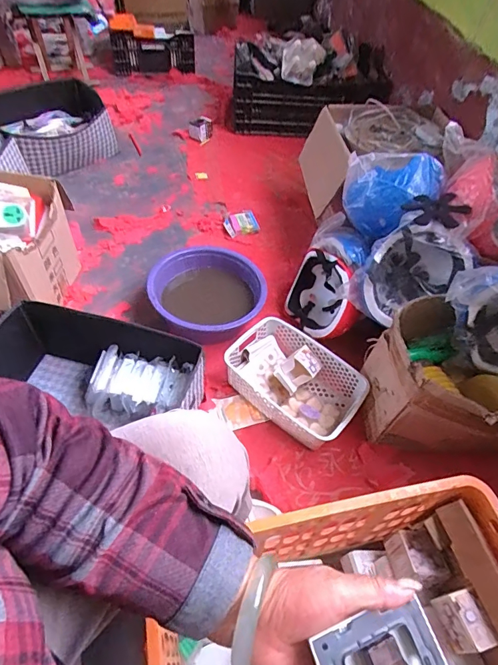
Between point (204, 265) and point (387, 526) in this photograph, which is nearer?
point (387, 526)

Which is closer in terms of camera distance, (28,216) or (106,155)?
(28,216)

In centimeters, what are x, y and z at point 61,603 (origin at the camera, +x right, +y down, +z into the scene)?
(-17.2, 24.9, 37.7)

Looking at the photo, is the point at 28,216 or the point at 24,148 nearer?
the point at 28,216

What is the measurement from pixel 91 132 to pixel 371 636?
1.674 m

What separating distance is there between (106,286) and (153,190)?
535 mm

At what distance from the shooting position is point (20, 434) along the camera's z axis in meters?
0.275

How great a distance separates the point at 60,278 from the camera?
1.083 m

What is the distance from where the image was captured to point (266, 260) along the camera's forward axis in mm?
1294

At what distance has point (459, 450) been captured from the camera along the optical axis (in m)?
0.833

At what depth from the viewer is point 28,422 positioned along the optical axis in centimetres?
28.2

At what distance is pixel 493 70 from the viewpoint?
41.42 inches

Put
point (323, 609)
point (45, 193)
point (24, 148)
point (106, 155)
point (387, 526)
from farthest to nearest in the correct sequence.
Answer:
point (106, 155) → point (24, 148) → point (45, 193) → point (387, 526) → point (323, 609)

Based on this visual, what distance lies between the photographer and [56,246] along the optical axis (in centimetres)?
103.3

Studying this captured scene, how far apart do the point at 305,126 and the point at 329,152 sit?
23.09 inches

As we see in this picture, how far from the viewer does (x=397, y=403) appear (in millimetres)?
788

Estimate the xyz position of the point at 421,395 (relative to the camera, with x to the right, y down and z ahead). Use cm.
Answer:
(30.5, 11.1, 72.4)

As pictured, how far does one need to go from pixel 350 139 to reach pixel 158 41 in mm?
1385

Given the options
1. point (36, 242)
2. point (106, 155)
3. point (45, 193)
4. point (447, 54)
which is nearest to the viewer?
point (36, 242)

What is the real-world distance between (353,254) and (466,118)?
580mm

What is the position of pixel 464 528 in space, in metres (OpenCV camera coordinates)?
(0.303, 0.276, 0.577)

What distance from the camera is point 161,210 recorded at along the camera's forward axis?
139.6cm

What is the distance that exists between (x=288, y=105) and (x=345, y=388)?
4.113 ft
